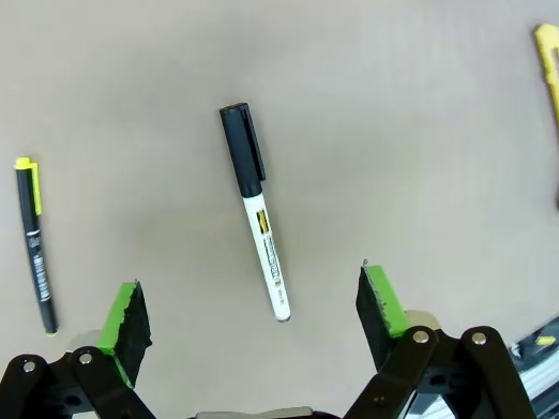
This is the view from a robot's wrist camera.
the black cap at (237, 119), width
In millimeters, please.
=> Maybe 16 millimeters.
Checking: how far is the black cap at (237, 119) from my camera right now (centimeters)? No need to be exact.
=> Roughly 20 centimeters from the viewpoint.
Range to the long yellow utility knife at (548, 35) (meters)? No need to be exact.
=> 0.18 meters.
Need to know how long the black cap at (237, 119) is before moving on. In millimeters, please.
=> I'd guess 51 millimeters.
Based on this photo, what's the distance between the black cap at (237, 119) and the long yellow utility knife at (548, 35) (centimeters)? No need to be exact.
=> Looks like 22 centimeters.
